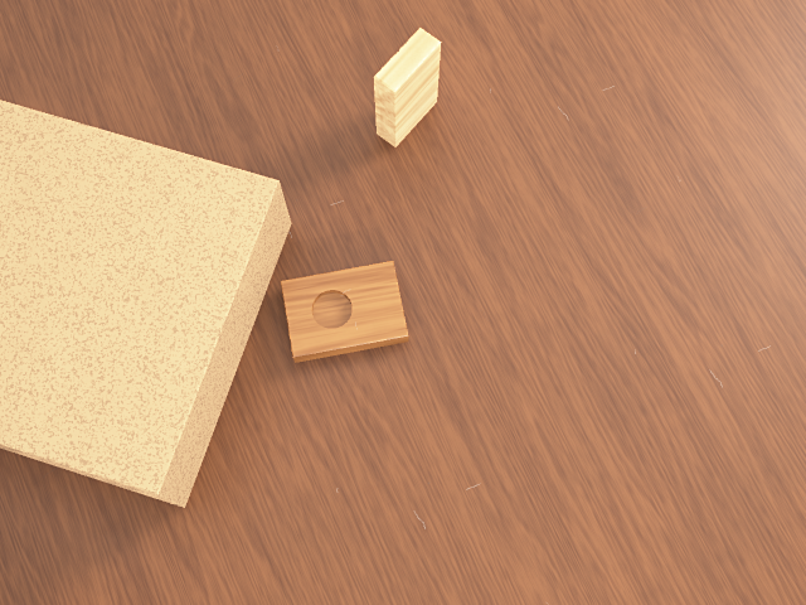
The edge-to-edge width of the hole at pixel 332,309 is 22mm.
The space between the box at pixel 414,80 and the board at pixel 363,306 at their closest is 75mm.
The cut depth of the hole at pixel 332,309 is 5mm.
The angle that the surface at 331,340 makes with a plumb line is 90°.
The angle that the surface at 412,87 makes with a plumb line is 0°.
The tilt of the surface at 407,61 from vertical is 90°.
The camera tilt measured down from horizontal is 72°.
